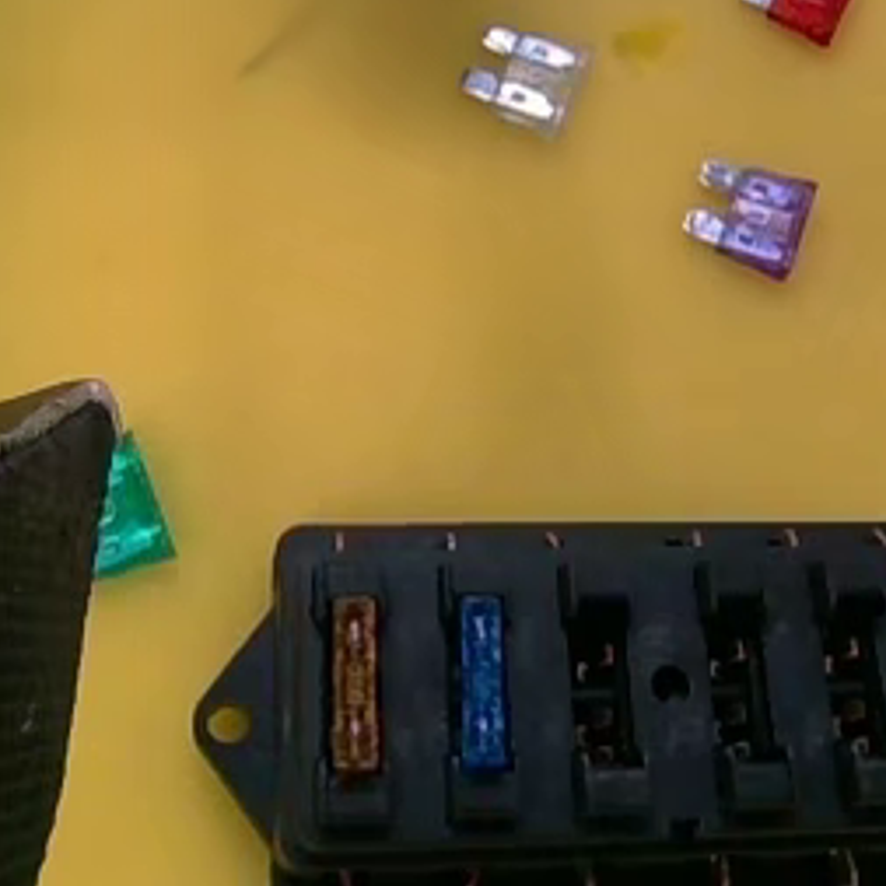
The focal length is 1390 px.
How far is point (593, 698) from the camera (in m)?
0.166
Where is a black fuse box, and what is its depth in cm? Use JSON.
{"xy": [614, 723], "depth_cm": 16.5}
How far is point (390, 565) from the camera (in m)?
0.168
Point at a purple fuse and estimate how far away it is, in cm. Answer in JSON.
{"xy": [761, 225], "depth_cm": 22.1}
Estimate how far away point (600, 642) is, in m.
0.168
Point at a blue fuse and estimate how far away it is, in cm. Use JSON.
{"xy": [481, 670], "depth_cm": 15.9}
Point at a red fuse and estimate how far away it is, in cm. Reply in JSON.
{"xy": [358, 733], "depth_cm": 15.4}
